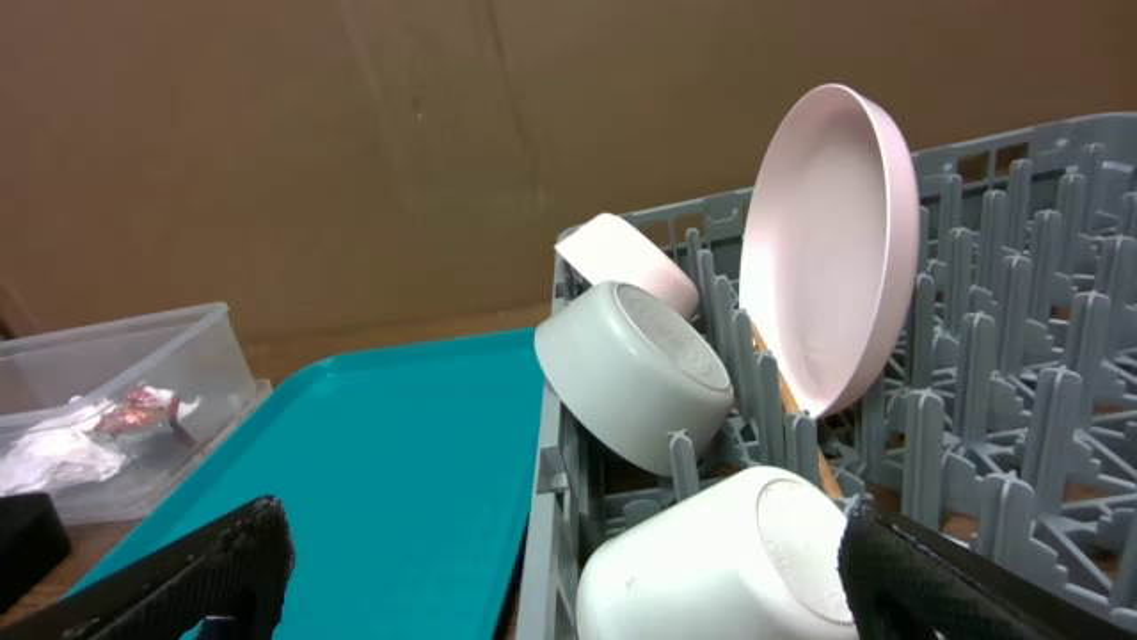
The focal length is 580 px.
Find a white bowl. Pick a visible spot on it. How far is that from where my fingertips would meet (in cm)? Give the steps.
Where the fingertips would meet: pixel (562, 529), depth: about 9.5 cm
White bowl: pixel (633, 367), depth: about 27.2 cm
Forward = object depth - fingertip depth = 27.2 - 9.5 = 17.7 cm
Right of the fingertips: about 3.3 cm
Down from the fingertips: about -1.2 cm
Distance = sqrt(forward^2 + right^2 + down^2) = sqrt(17.7^2 + 3.3^2 + (-1.2)^2) = 18.0 cm
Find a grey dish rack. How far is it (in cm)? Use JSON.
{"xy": [988, 432], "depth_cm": 31.1}
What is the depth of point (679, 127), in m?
0.561
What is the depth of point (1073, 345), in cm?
28.3
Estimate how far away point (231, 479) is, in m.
0.477
